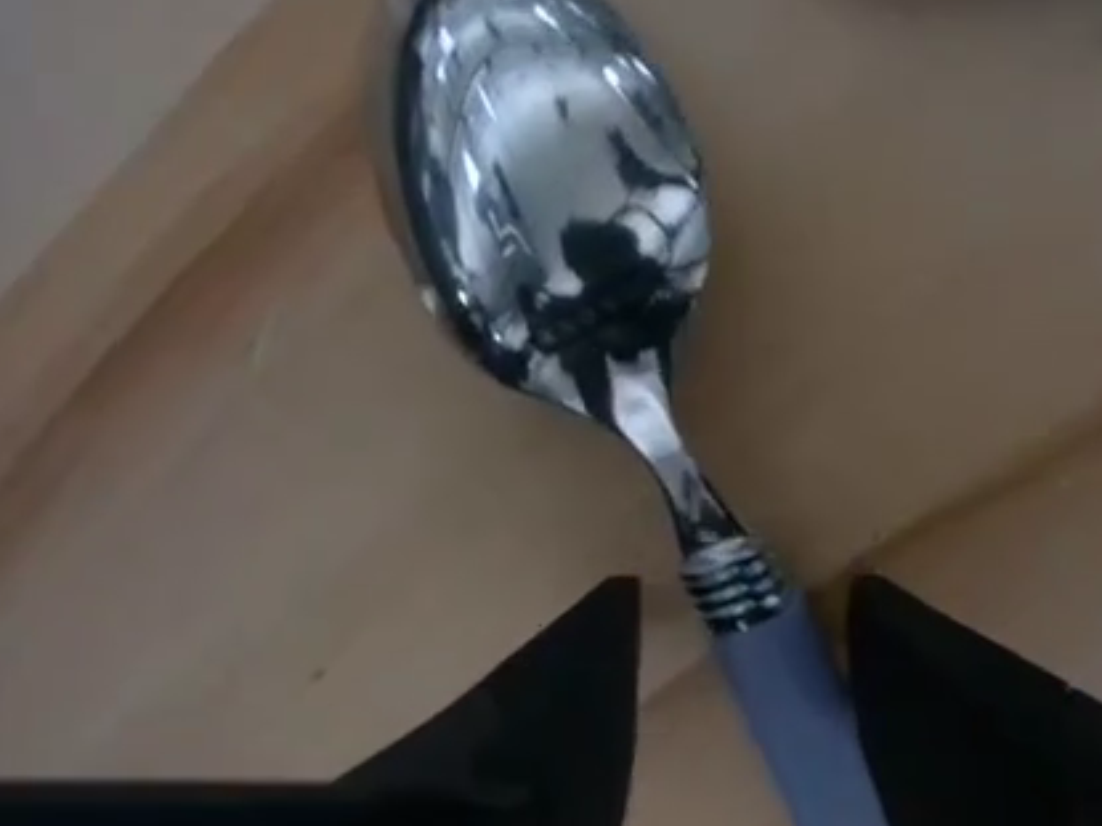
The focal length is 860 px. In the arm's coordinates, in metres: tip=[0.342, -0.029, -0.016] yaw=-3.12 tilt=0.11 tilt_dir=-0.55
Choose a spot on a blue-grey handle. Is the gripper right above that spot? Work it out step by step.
Blue-grey handle: at (782, 747)
Spot straight below the gripper: (753, 624)
Error right in the image ≈ 0.004 m
Error up in the image ≈ -0.010 m
Image right, in the arm's axes = (cos(yaw), sin(yaw)) = (cos(-3.12), sin(-3.12)) = (-1.000, -0.022)
Image up, in the arm's axes = (-sin(yaw), cos(yaw)) = (0.022, -1.000)
Move = error right * image right + error up * image up = 0.004 * (-1.000, -0.022) + (-0.010) * (0.022, -1.000) = (-0.004, 0.010) m
Goal = tip + move = (0.342, -0.029) + (-0.004, 0.010) = (0.338, -0.019) m
Distance to move = sqrt((-0.004)^2 + 0.010^2) = 0.011 m
Lined up (within 0.02 m)? 0.011 < 0.02, so yes
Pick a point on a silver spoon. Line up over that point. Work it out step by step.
Silver spoon: at (551, 176)
Spot straight below the gripper: (753, 624)
Error right in the image ≈ -0.020 m
Error up in the image ≈ 0.053 m
Image right, in the arm's axes = (cos(yaw), sin(yaw)) = (cos(-3.12), sin(-3.12)) = (-1.000, -0.022)
Image up, in the arm's axes = (-sin(yaw), cos(yaw)) = (0.022, -1.000)
Move = error right * image right + error up * image up = -0.020 * (-1.000, -0.022) + 0.053 * (0.022, -1.000) = (0.021, -0.053) m
Goal = tip + move = (0.342, -0.029) + (0.021, -0.053) = (0.363, -0.082) m
Distance to move = sqrt(0.021^2 + (-0.053)^2) = 0.057 m
Lined up before moving (within 0.02 m)? 0.057 >= 0.02, so no
